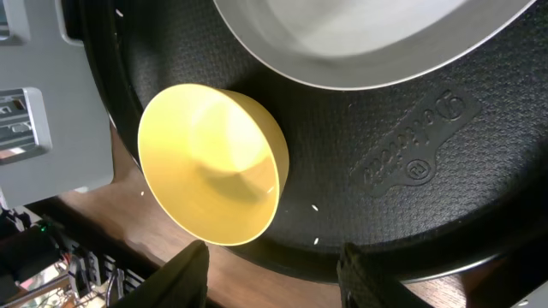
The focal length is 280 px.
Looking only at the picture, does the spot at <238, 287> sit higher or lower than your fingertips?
Lower
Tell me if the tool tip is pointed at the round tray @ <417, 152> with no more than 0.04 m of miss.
No
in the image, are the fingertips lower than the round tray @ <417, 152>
Yes
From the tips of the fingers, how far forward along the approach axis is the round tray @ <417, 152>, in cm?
8.7 cm
